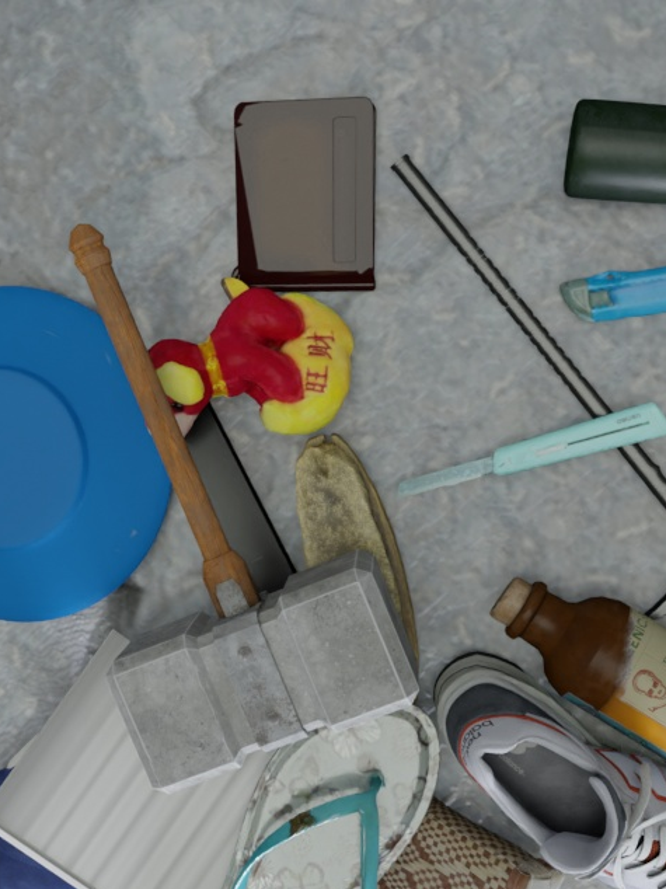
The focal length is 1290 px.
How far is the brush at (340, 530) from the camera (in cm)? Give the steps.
Edges: (336, 434), (415, 669)
Actual size parallel to the image plane ≈ 15.5 cm
Size in pixels = √((415 - 336)² + (669 - 434)²) = 248 px
Distance from the camera = focal length · actual size / size in pixels = 1290 · 15.5 / 248 = 80.6 cm
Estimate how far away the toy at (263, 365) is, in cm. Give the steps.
Edges: (148, 352), (353, 352)
Actual size parallel to the image plane ≈ 12.6 cm
Size in pixels = 353 - 148 = 205 px
Distance from the camera = focal length · actual size / size in pixels = 1290 · 12.6 / 205 = 79.3 cm
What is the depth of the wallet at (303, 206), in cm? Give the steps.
Edges: (303, 99), (303, 291)
Actual size parallel to the image plane ≈ 11.9 cm
Size in pixels = 291 - 99 = 192 px
Distance from the camera = focal length · actual size / size in pixels = 1290 · 11.9 / 192 = 80.0 cm
